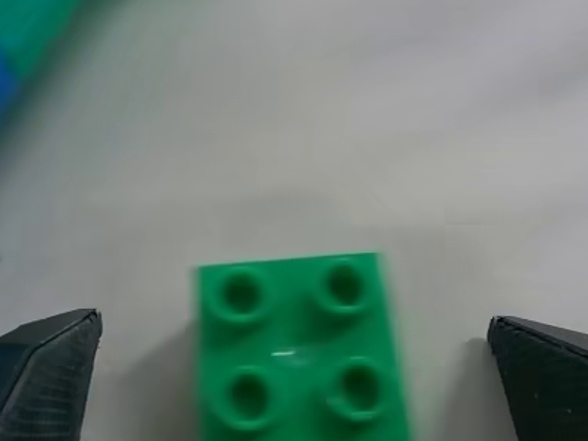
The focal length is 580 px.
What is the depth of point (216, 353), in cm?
9.3
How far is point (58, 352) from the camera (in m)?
0.082
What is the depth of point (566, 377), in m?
0.077
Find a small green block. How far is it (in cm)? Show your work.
Position in the image: (302, 384)
Edges: (197, 369), (395, 351)
Span in pixels = √((395 − 197)² + (369 − 351)²) = 199 px
Real span ≈ 3.1 cm
Depth = focal length × real span / span in pixels = 580 × 3.1 / 199 = 9.0 cm
